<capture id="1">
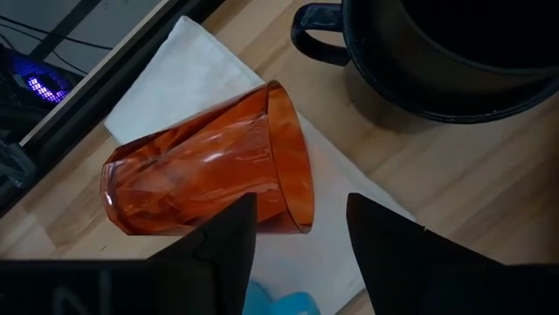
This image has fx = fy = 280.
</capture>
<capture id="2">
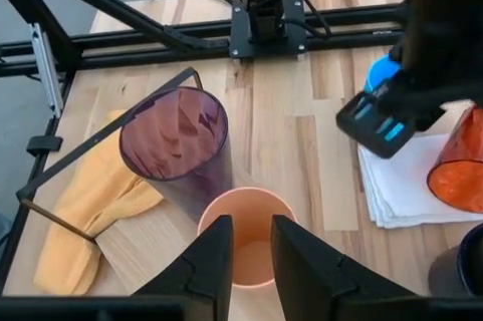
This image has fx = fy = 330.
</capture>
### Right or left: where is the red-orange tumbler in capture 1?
left

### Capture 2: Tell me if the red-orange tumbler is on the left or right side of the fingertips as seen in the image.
right

